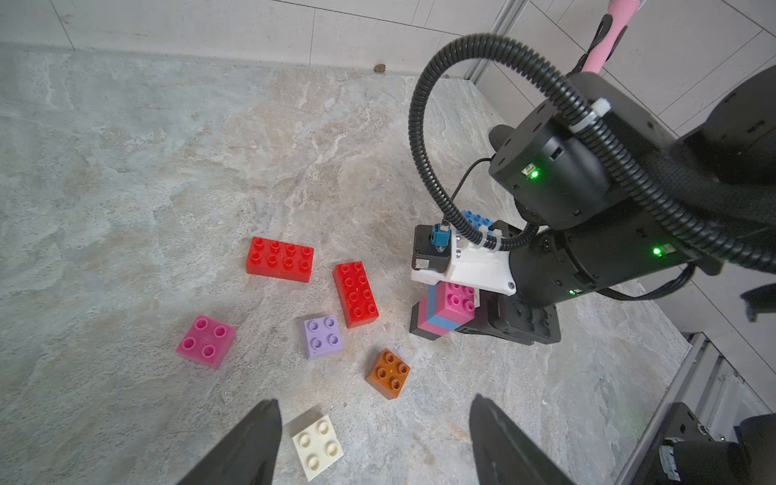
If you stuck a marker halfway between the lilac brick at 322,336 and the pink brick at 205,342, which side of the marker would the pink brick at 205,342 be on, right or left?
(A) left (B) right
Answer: A
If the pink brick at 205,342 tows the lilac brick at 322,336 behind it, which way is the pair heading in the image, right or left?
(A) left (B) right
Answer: A
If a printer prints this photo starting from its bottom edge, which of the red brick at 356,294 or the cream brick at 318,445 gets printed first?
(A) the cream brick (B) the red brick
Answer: A
